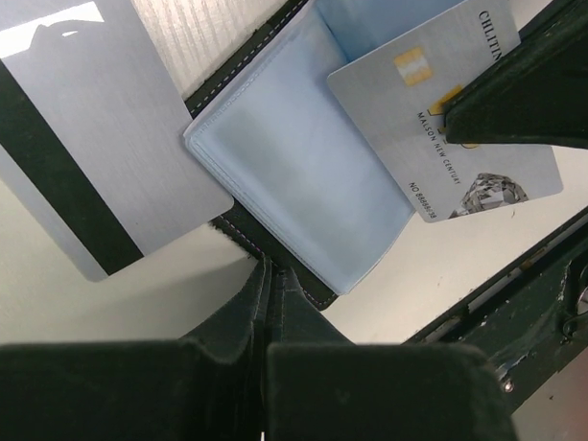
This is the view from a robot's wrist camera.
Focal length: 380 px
**distance camera the spot at pixel [494, 284]
(Unit: mm)**
approx. 247 mm

**distance camera the spot at pixel [15, 50]
(Unit: mm)**
approx. 96 mm

**distance camera the spot at pixel [395, 198]
(Unit: mm)**
approx. 163 mm

**distance camera the spot at pixel [366, 337]
(Unit: mm)**
approx. 195 mm

**distance camera the spot at pixel [18, 46]
(Unit: mm)**
approx. 96 mm

**distance camera the spot at pixel [355, 173]
(Unit: mm)**
approx. 149 mm

**Can you tell how far the spot at pixel [449, 138] is from the camera, in mm?**
approx. 126 mm

